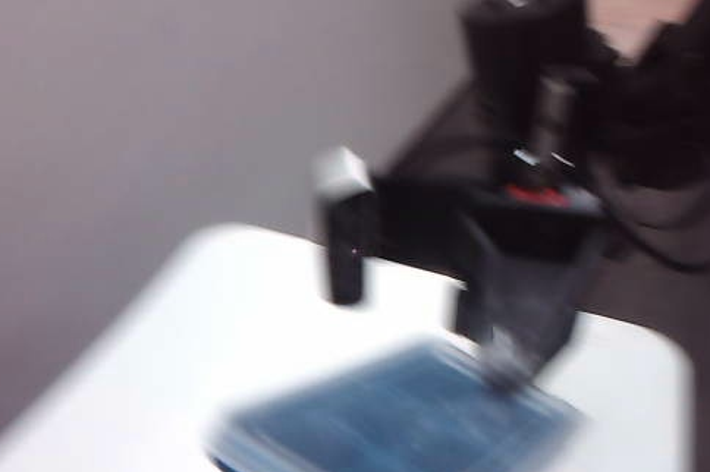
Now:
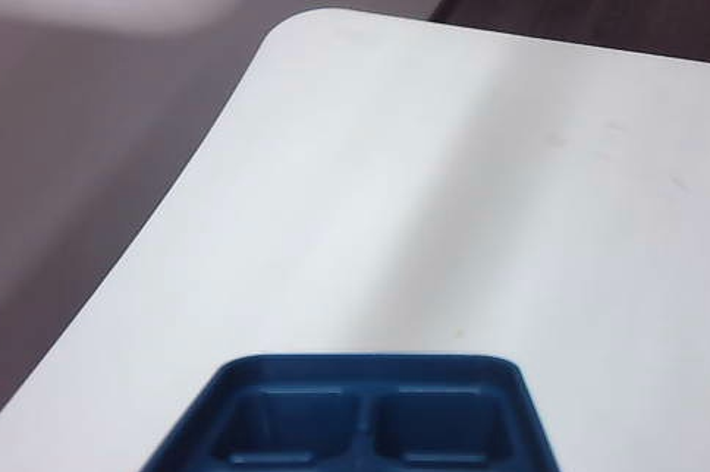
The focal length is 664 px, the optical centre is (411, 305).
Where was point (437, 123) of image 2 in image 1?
[349, 331]
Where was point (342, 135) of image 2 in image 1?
[264, 333]
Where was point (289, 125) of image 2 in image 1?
[215, 320]
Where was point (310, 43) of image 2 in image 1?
[239, 252]
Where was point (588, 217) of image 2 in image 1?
hidden
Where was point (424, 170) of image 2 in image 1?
[336, 370]
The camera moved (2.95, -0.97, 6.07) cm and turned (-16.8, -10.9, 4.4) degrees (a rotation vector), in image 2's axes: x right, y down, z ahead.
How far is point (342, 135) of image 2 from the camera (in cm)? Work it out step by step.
In image 1: (264, 333)
Lens distortion: small
Corrected for the turn = (264, 333) rotated by (16.8, 10.9, -4.4) degrees = (386, 143)
Parallax in x = 386 - 342 = 44 px
Pixels from centre = 386 - 411 = -25 px
Depth = (focal length * move right - pixels from centre * move ahead) / parallax = (664 * 2.95 - (-25) * 6.07) / 44 = (1958.8 - (-151.75)) / 44 = 2110.55 / 44 = 48.0 cm
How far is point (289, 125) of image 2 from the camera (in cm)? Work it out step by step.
In image 1: (215, 320)
Lens distortion: small
Corrected for the turn = (215, 320) rotated by (16.8, 10.9, -4.4) degrees = (337, 134)
Parallax in x = 337 - 289 = 48 px
Pixels from centre = 337 - 411 = -74 px
Depth = (focal length * move right - pixels from centre * move ahead) / parallax = (664 * 2.95 - (-74) * 6.07) / 48 = (1958.8 - (-449.18)) / 48 = 2407.98 / 48 = 50.2 cm
